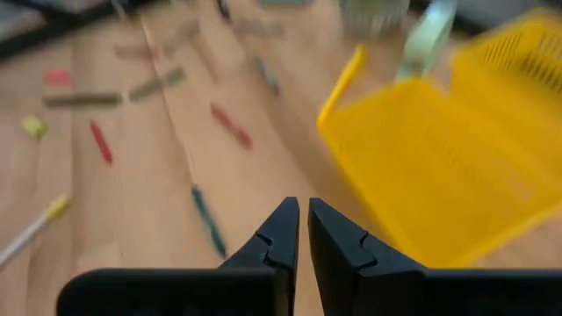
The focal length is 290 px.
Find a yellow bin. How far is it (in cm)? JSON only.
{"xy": [455, 189], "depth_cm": 25.6}
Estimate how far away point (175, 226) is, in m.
0.286
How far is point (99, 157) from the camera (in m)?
0.360
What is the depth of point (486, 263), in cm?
22.2
